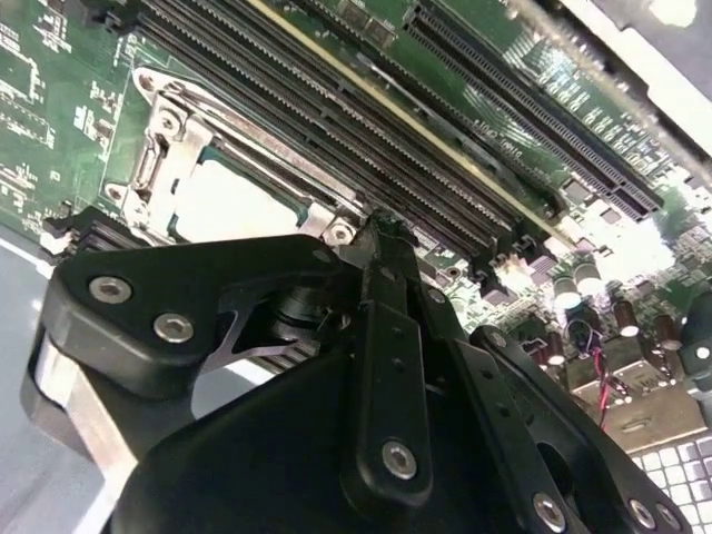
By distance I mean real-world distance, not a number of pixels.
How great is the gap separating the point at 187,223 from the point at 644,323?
6.92 inches

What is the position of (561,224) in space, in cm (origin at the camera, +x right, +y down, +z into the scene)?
(6.1, -1.2, 12.9)

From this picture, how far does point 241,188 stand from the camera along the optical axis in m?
0.15

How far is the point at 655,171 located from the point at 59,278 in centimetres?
15.0

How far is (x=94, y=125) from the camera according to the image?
0.16 metres

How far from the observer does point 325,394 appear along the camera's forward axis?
76mm

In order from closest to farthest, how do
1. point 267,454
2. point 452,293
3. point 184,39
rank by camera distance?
point 267,454
point 184,39
point 452,293

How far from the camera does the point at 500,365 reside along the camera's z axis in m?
0.11

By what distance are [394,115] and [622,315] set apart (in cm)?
10.8

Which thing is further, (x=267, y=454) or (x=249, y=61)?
(x=249, y=61)

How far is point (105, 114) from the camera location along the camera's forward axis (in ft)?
0.51

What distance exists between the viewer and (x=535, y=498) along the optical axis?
0.215 ft

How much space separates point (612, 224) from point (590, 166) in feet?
0.10

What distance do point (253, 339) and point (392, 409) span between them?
0.148 feet

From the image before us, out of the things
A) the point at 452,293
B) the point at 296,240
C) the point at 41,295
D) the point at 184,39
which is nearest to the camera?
the point at 296,240

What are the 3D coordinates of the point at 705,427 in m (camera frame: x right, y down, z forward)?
(0.115, 0.053, 0.143)

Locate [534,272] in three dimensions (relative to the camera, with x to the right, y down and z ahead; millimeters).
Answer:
(57, 2, 140)

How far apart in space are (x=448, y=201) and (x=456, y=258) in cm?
2.7

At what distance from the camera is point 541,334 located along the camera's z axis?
0.565 ft

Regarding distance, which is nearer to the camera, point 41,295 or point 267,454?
point 267,454

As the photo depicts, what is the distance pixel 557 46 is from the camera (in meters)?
0.11

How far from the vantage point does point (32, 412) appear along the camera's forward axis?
78 mm
